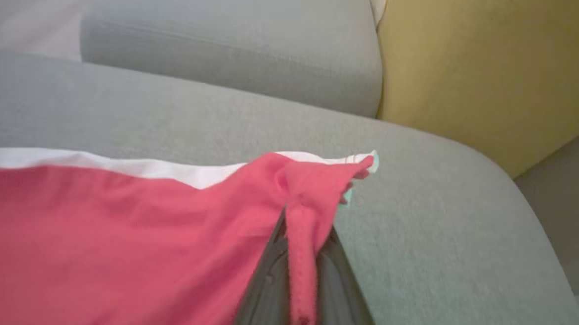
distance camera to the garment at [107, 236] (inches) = 5.6
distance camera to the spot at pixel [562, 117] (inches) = 13.8
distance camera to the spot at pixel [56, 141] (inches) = 7.6
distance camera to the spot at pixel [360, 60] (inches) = 17.5
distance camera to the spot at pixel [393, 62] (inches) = 18.7
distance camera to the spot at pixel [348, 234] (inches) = 7.1
